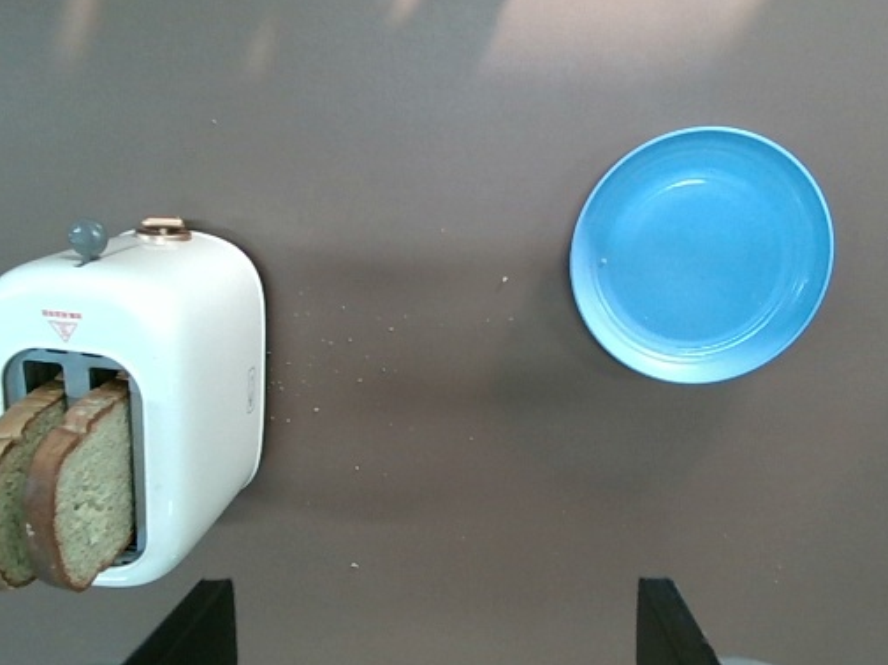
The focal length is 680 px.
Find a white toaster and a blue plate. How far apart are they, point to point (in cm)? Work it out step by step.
White toaster: at (178, 354), depth ≈ 42.4 cm
Blue plate: at (702, 254), depth ≈ 53.7 cm
Difference across the image ≈ 37.1 cm
Depth difference = 53.7 − 42.4 = 11.3 cm
Distance = √(difference across the image² + depth difference²) = √(37.1² + 11.3²) = 38.8 cm
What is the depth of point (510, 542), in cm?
62.2
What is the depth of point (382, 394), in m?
0.588
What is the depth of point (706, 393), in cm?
57.5
